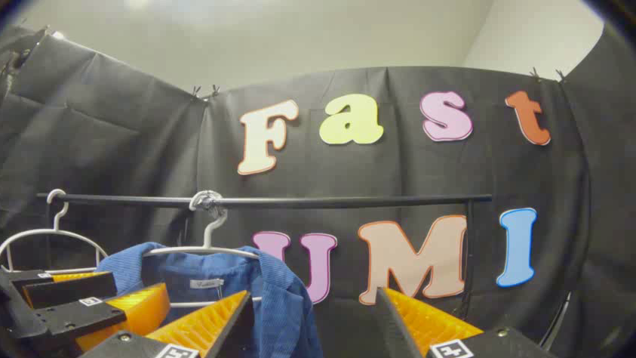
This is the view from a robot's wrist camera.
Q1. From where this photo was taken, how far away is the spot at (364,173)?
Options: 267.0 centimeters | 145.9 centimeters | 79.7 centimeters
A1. 79.7 centimeters

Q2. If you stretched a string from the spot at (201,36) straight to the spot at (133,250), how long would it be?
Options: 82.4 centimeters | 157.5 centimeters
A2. 157.5 centimeters

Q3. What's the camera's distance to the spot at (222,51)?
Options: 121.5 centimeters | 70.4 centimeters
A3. 121.5 centimeters

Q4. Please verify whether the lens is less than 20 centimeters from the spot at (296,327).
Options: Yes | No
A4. No

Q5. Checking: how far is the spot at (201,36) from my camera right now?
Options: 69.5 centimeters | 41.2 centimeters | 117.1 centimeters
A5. 117.1 centimeters

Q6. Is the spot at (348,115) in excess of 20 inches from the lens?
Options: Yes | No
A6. Yes

